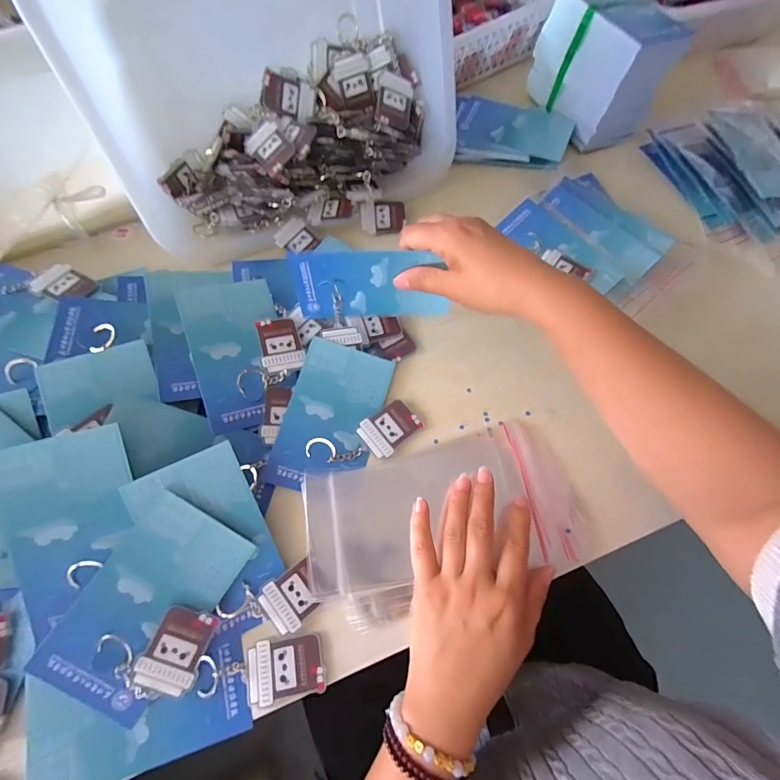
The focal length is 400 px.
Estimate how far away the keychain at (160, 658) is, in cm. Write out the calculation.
Edge pixels: (96, 644), (210, 644)
True size: about 7.7 cm
Size in pixels = 210 - 96 = 114 px
Depth = focal length * true size / size in pixels = 400 * 7.7 / 114 = 27.0 cm
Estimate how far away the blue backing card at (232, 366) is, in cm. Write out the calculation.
Edge pixels: (219, 284), (258, 427)
True size: about 13.2 cm
Size in pixels = sqrt((258 - 219)^2 + (427 - 284)^2) = 148 px
Depth = focal length * true size / size in pixels = 400 * 13.2 / 148 = 35.7 cm
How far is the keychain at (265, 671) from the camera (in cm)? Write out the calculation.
Edge pixels: (217, 678), (320, 649)
True size: about 7.5 cm
Size in pixels = sqrt((320 - 217)^2 + (678 - 649)^2) = 107 px
Depth = focal length * true size / size in pixels = 400 * 7.5 / 107 = 28.0 cm
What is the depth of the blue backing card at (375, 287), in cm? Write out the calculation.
Edge pixels: (288, 266), (440, 262)
True size: about 12.9 cm
Size in pixels = sqrt((440 - 288)^2 + (266 - 262)^2) = 152 px
Depth = focal length * true size / size in pixels = 400 * 12.9 / 152 = 33.9 cm
